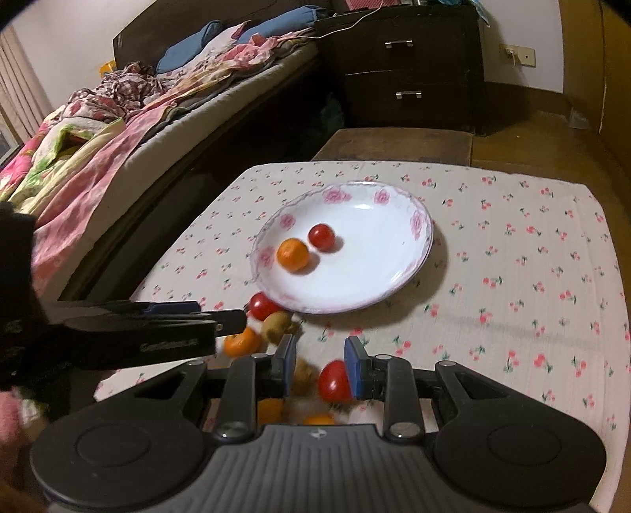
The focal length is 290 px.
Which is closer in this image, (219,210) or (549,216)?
(549,216)

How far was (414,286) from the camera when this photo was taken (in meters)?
0.27

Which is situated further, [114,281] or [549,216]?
[114,281]

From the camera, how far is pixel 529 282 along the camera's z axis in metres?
0.23

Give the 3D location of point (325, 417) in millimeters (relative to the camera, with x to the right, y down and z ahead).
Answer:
(6, 107, 200)

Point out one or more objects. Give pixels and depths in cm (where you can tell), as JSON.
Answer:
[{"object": "cherry-print tablecloth", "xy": [513, 253], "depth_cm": 25.0}, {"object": "dark drawer chest", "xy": [410, 67], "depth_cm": 78.4}, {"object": "wall socket", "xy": [517, 53]}, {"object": "bed", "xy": [130, 130], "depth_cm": 40.6}]

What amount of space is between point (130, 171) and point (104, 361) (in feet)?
1.25

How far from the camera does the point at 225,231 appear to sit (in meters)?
0.41

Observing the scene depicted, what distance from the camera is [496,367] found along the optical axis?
19.3cm

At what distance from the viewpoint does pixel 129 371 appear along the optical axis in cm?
28.8

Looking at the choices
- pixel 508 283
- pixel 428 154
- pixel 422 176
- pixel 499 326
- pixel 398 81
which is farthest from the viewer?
pixel 398 81

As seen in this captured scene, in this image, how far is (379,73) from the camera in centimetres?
84.6

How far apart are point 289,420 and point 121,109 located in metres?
0.82

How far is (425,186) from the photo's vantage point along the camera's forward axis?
1.148 feet

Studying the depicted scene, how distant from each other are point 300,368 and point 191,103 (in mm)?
549

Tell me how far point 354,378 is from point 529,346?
183 mm

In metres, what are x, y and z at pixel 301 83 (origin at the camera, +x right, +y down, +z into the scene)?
(-0.053, -0.590, 0.772)

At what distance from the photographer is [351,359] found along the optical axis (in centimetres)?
11.7
